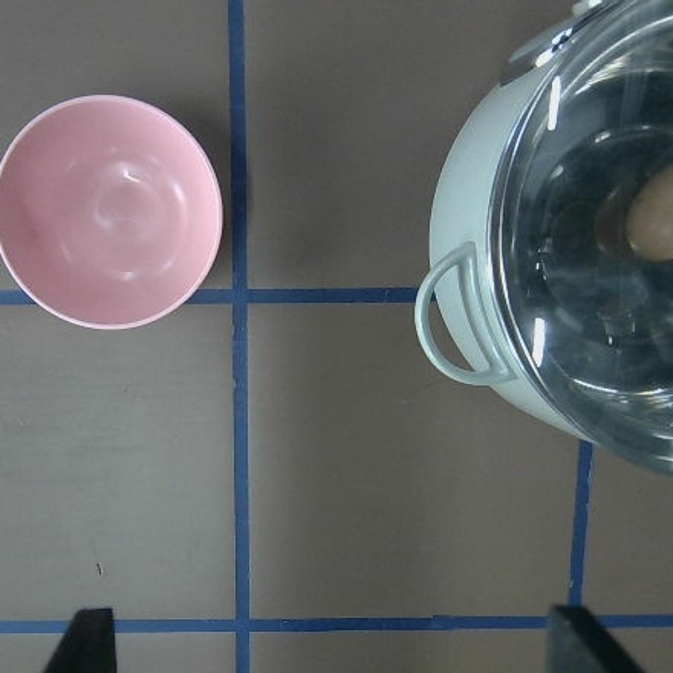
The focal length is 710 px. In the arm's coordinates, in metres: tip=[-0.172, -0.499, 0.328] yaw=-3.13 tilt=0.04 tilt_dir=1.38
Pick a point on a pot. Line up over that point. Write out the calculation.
Pot: at (453, 199)
Going straight down, the gripper lands at: (294, 382)
Offset right in the picture ≈ 0.089 m
Offset up in the picture ≈ 0.116 m
Picture right, in the arm's axes = (cos(yaw), sin(yaw)) = (cos(-3.13), sin(-3.13)) = (-1.000, -0.012)
Picture up, in the arm's axes = (-sin(yaw), cos(yaw)) = (0.012, -1.000)
Move = offset right * picture right + offset up * picture up = 0.089 * (-1.000, -0.012) + 0.116 * (0.012, -1.000) = (-0.088, -0.117) m
Target = tip + move = (-0.172, -0.499) + (-0.088, -0.117) = (-0.260, -0.616) m
Length of the move = sqrt((-0.088)^2 + (-0.117)^2) = 0.146 m
Lined up before moving (within 0.02 m)? 0.146 >= 0.02, so no
